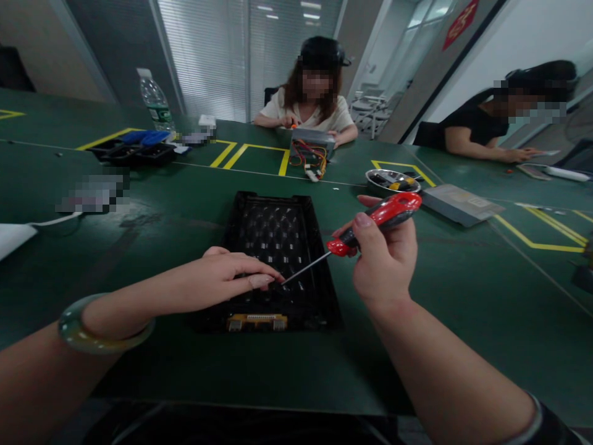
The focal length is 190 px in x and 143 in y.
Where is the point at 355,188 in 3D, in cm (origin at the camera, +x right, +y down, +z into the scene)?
(18.2, -13.9, 61.0)

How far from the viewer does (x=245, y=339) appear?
0.218 meters

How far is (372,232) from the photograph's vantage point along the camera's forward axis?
0.553 ft

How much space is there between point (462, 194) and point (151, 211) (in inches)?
33.06

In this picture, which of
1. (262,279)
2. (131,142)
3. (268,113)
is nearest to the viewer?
(262,279)

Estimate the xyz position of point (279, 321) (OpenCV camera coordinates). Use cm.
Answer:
(-2.1, 16.8, 23.8)

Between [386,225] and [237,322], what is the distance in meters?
0.230

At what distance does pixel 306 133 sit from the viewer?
29.15 inches

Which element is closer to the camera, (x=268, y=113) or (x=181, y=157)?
(x=181, y=157)

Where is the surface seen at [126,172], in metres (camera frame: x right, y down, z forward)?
(-0.452, -0.177, 0.494)

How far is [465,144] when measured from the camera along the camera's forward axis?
1.097 m

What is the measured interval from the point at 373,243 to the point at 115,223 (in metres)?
0.465

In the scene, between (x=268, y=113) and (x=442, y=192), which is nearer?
(x=442, y=192)

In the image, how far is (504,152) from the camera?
1.123m

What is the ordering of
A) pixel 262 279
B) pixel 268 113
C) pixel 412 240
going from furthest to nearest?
1. pixel 268 113
2. pixel 262 279
3. pixel 412 240

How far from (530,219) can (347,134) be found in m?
0.794

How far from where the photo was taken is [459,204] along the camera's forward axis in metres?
0.546

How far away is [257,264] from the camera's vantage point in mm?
231

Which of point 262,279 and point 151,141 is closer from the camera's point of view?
point 262,279

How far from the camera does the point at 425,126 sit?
1357 mm

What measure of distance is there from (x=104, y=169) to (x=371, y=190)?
0.761 metres

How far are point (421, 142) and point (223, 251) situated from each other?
5.467 feet

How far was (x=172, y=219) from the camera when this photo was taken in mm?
389
